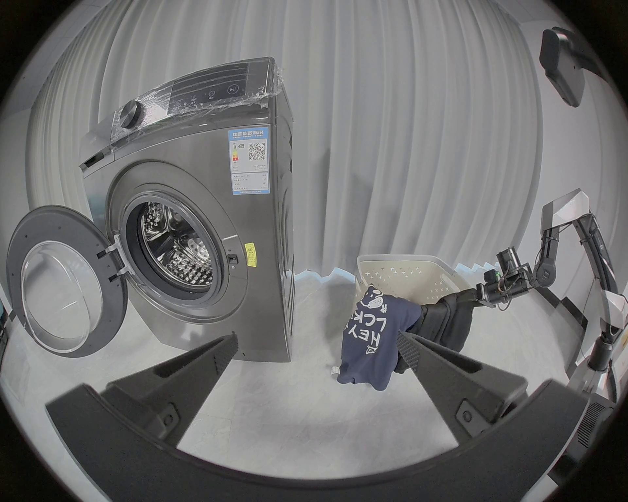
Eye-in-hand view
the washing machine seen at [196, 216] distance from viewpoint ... 297 millimeters
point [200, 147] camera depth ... 229 millimeters
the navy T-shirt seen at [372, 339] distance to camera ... 398 millimeters
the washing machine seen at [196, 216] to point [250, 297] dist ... 221 millimeters
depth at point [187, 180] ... 261 millimeters
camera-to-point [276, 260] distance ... 342 millimeters
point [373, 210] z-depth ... 847 millimeters
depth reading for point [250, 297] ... 389 millimeters
